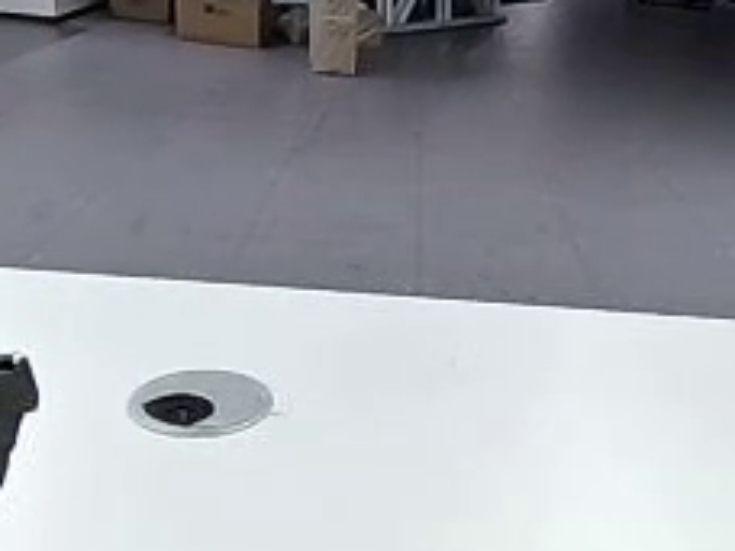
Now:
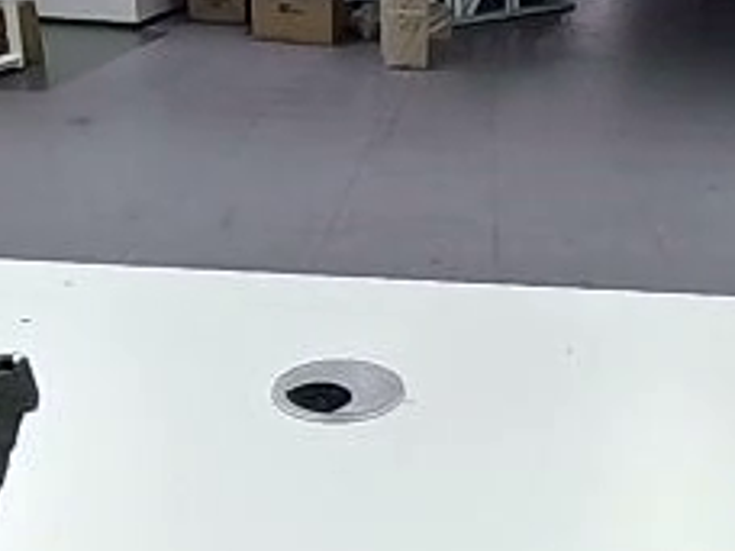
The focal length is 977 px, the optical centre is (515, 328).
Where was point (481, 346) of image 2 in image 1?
[359, 358]
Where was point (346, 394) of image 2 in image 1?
[208, 407]
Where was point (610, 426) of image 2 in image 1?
[483, 443]
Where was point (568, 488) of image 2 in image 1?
[433, 507]
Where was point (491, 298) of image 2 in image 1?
[375, 309]
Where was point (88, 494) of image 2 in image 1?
out of view
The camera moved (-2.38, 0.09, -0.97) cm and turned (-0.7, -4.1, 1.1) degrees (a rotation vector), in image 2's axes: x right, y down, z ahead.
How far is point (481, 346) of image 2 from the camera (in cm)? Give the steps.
Match in image 1: (359, 358)
Lens distortion: small
With the camera's turn undone = (359, 358) rotated by (0.7, 4.1, -1.1) degrees = (431, 348)
Parallax in x = 431 - 481 = -50 px
Pixels from centre = 431 - 515 = -84 px
Depth = (focal length · move right - pixels from centre · move ahead) / parallax = (977 · (-2.38) - (-84) · (-0.97)) / (-50) = (-2325.26 - 81.48) / (-50) = -2406.74 / (-50) = 48.1 cm
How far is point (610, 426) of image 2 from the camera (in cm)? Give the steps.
Match in image 1: (483, 443)
Lens distortion: small
With the camera's turn undone = (483, 443) rotated by (0.7, 4.1, -1.1) degrees = (555, 431)
Parallax in x = 555 - 610 = -55 px
Pixels from centre = 555 - 515 = 40 px
Depth = (focal length · move right - pixels from centre · move ahead) / parallax = (977 · (-2.38) - 40 · (-0.97)) / (-55) = (-2325.26 - (-38.8)) / (-55) = -2286.46 / (-55) = 41.6 cm
